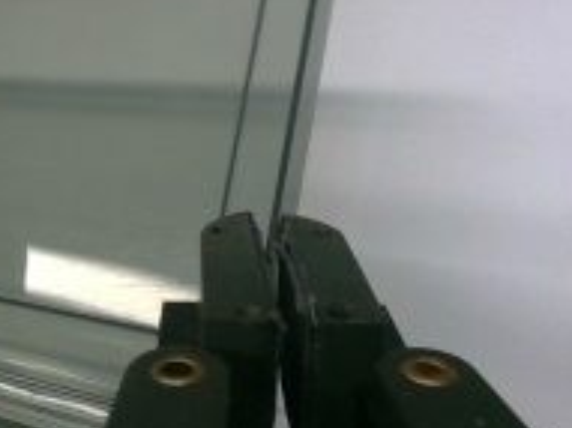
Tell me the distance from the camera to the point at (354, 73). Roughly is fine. Looks like 186 millimetres.
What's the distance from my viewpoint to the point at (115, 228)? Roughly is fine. About 170 millimetres.
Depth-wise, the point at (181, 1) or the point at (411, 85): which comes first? It's the point at (411, 85).
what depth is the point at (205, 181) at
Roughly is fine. It's roughly 174 millimetres from the lens.
